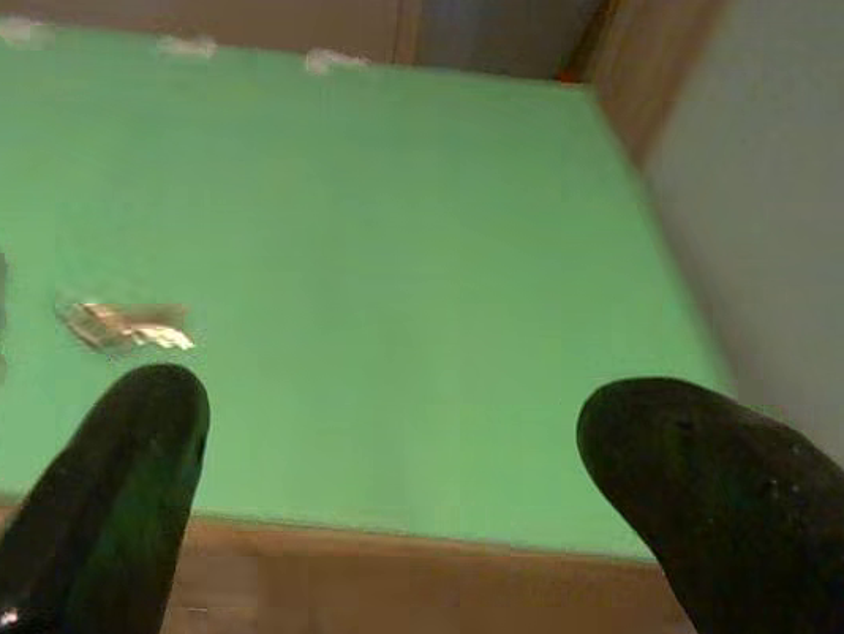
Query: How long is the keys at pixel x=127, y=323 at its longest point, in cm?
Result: ~5.1 cm
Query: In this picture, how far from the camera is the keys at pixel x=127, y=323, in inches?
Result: ~12.0 in
